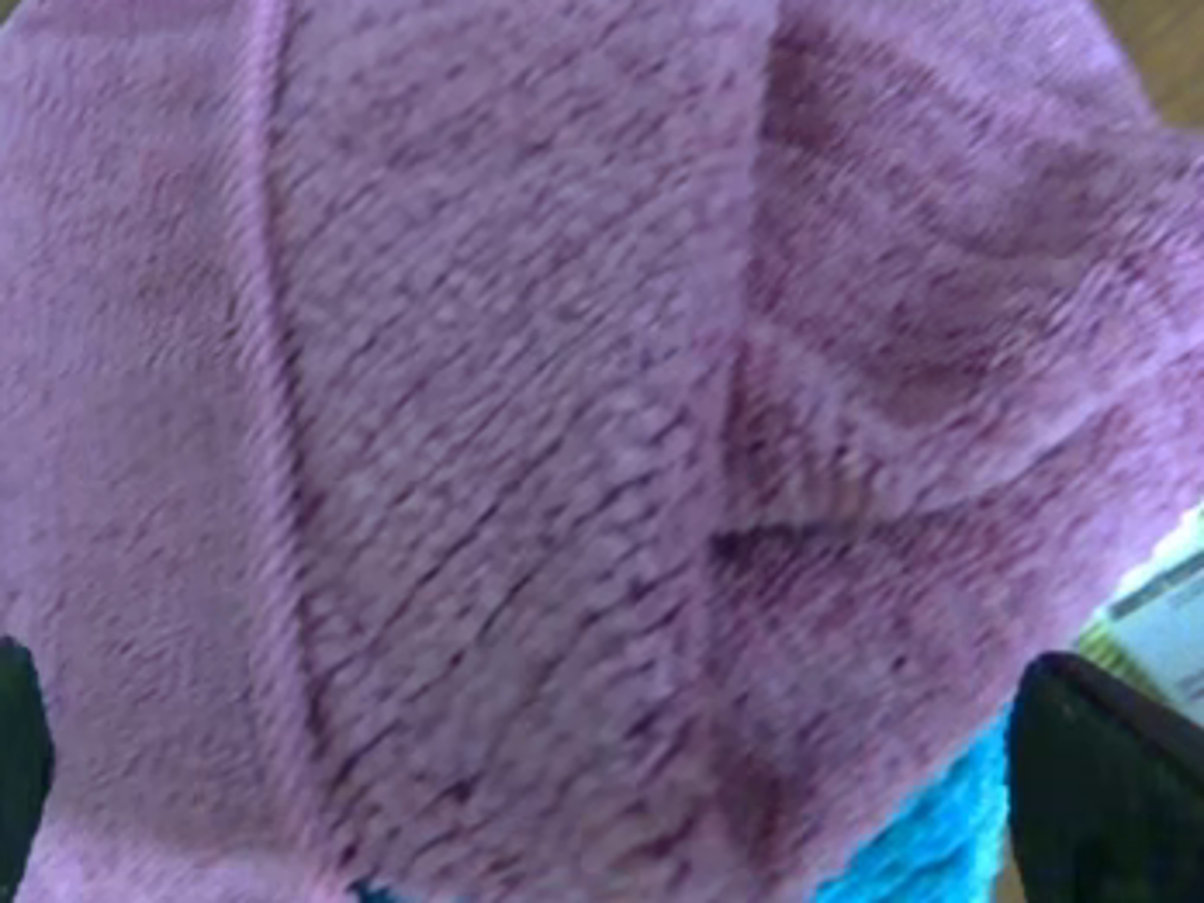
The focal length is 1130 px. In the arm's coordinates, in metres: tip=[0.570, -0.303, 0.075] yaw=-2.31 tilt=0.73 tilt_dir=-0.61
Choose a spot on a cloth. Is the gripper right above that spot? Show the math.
Cloth: pixel (551, 264)
Where the gripper would land: (527, 728)
Offset right in the image: about 0.003 m
Offset up in the image: about 0.046 m
Image right, in the arm's axes = (cos(yaw), sin(yaw)) = (cos(-2.31), sin(-2.31)) = (-0.674, -0.739)
Image up, in the arm's axes = (-sin(yaw), cos(yaw)) = (0.739, -0.674)
Move = offset right * image right + offset up * image up = 0.003 * (-0.674, -0.739) + 0.046 * (0.739, -0.674) = (0.032, -0.033) m
Goal = tip + move = (0.570, -0.303) + (0.032, -0.033) = (0.602, -0.336) m
Length of the move = sqrt(0.032^2 + (-0.033)^2) = 0.046 m
Lined up (within 0.02 m)? 0.046 >= 0.02, so no
